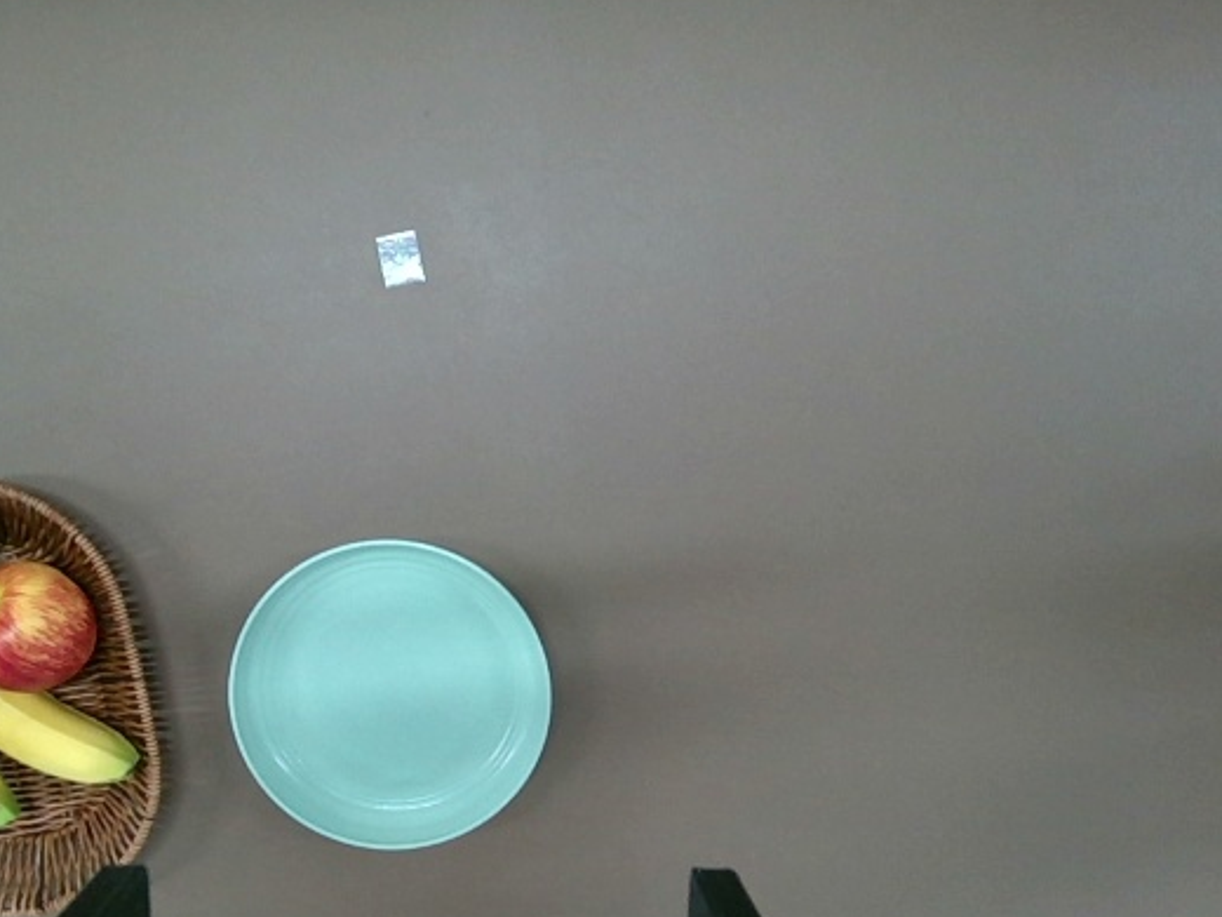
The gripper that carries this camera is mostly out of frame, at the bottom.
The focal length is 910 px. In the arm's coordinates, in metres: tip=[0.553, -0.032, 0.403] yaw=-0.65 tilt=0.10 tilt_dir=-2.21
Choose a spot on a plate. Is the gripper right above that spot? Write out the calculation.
Plate: at (391, 673)
Where the gripper would land: (462, 523)
Gap right in the picture ≈ -0.047 m
Gap up in the picture ≈ -0.095 m
Picture right, in the arm's axes = (cos(yaw), sin(yaw)) = (cos(-0.65), sin(-0.65)) = (0.796, -0.605)
Picture up, in the arm's axes = (-sin(yaw), cos(yaw)) = (0.605, 0.796)
Move = gap right × picture right + gap up × picture up = -0.047 × (0.796, -0.605) + (-0.095) × (0.605, 0.796) = (-0.095, -0.047) m
Goal = tip + move = (0.553, -0.032) + (-0.095, -0.047) = (0.458, -0.079) m
Length of the move = √((-0.095)² + (-0.047)²) = 0.106 m
Lined up (within 0.02 m)? 0.106 ≥ 0.02, so no
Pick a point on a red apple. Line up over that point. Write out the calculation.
Red apple: at (19, 628)
Where the gripper would land: (462, 523)
Gap right in the picture ≈ -0.243 m
Gap up in the picture ≈ -0.042 m
Picture right, in the arm's axes = (cos(yaw), sin(yaw)) = (cos(-0.65), sin(-0.65)) = (0.796, -0.605)
Picture up, in the arm's axes = (-sin(yaw), cos(yaw)) = (0.605, 0.796)
Move = gap right × picture right + gap up × picture up = -0.243 × (0.796, -0.605) + (-0.042) × (0.605, 0.796) = (-0.219, 0.114) m
Goal = tip + move = (0.553, -0.032) + (-0.219, 0.114) = (0.334, 0.082) m
Length of the move = √((-0.219)² + 0.114²) = 0.247 m
Already lined up (within 0.02 m)? 0.247 ≥ 0.02, so no
